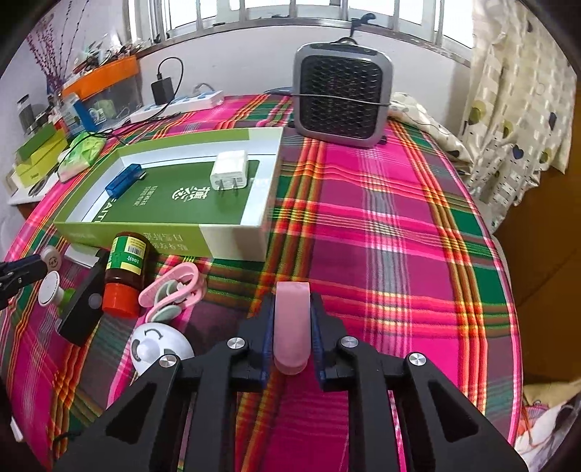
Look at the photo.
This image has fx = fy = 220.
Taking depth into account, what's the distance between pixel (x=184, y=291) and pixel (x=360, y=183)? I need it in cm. Roughly 18.3 cm.
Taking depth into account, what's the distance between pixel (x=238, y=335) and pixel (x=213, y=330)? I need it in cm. Roughly 4.7 cm.
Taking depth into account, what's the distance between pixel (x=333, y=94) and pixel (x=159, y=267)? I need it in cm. Roughly 24.6 cm.
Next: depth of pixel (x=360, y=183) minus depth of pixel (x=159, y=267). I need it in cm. Roughly 6.2 cm.
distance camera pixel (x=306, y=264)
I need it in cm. Roughly 14.9 cm.
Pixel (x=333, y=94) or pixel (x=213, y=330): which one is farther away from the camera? Pixel (x=333, y=94).
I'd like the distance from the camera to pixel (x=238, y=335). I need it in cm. Roughly 8.4 cm.
